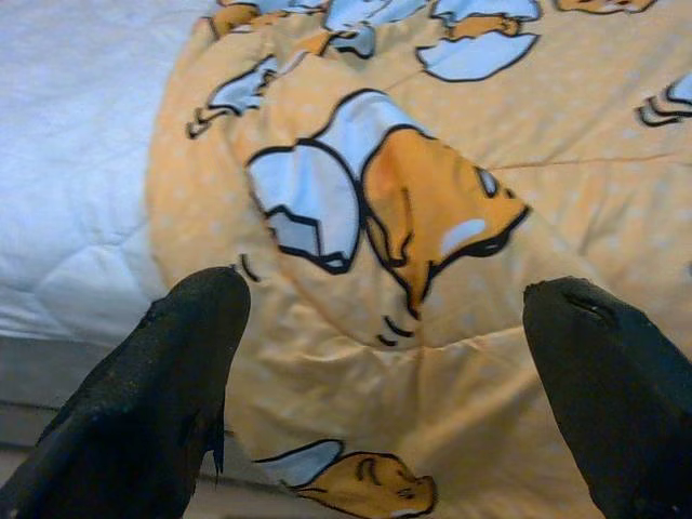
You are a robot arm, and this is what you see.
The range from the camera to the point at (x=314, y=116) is 0.36 metres.
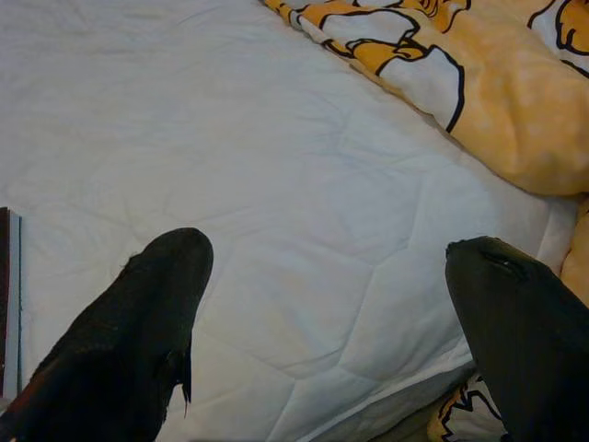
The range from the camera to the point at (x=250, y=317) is 0.31 metres.
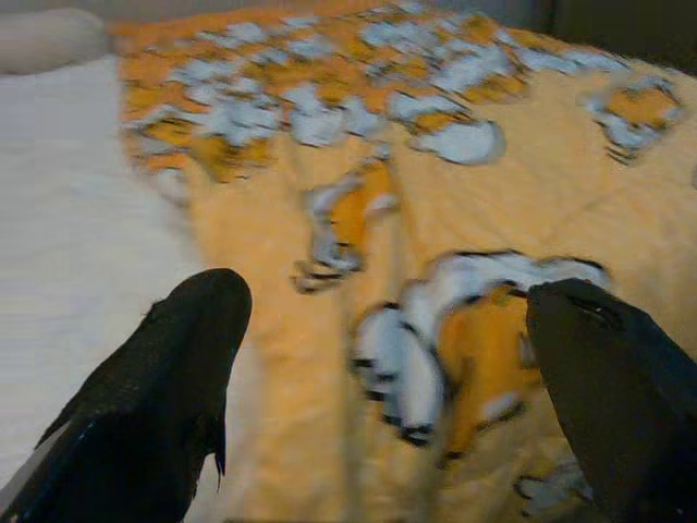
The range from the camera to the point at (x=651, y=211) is 0.49 metres.
